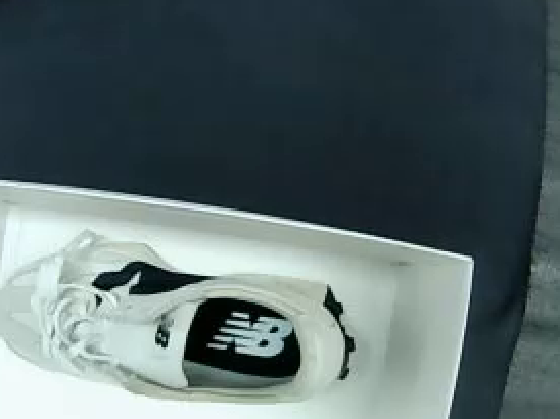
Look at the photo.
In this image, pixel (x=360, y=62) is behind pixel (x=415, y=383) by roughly 12.4cm.
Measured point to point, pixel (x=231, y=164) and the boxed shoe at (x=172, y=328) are 15.9cm apart.
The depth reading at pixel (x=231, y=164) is 35.8cm.
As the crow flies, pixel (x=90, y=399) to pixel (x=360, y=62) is 38.1cm.
